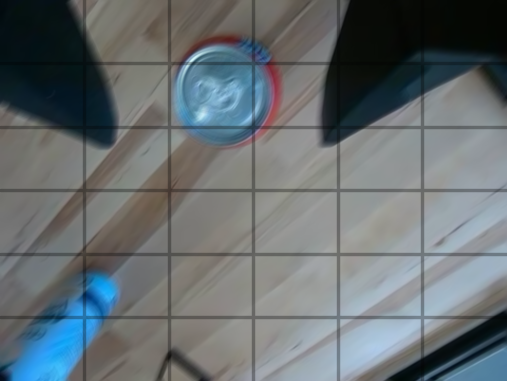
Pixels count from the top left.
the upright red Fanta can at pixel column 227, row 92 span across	6.0 cm
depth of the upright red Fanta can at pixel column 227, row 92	18.7 cm
